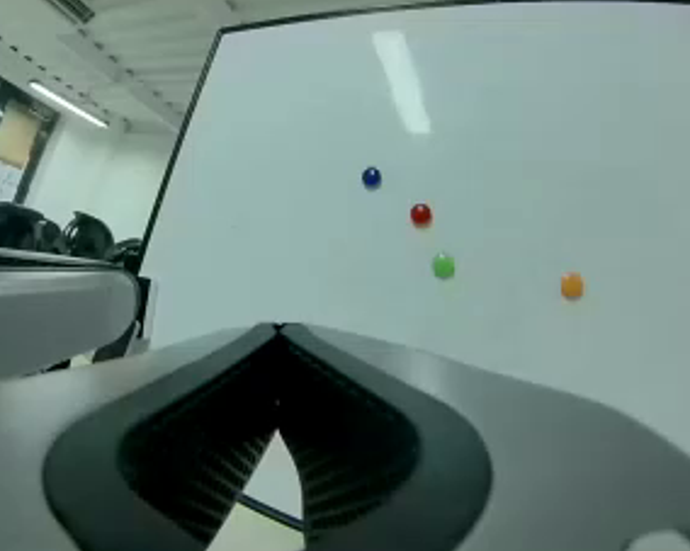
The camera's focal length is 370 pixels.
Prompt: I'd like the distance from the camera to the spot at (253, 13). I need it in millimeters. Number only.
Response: 1908

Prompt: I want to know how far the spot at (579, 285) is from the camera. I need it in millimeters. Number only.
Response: 454

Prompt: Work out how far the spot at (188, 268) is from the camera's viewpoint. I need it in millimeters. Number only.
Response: 621

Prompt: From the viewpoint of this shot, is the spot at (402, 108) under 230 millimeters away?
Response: No

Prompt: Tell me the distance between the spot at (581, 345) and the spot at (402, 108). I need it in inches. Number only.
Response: 16.2

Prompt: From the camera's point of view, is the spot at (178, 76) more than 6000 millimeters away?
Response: No

